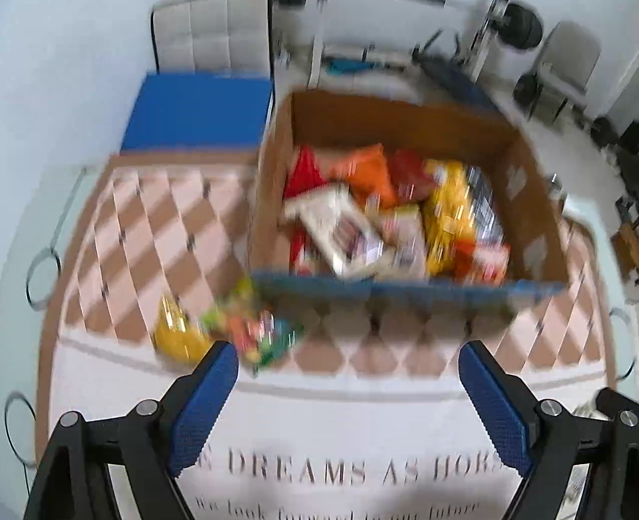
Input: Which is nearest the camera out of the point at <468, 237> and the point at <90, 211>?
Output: point at <468, 237>
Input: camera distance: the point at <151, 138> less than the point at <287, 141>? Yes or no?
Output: no
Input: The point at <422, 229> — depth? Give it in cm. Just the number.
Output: 34.8
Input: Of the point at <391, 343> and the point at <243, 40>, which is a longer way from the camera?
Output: point at <243, 40>
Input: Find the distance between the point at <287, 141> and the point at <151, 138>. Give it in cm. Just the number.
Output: 59.6
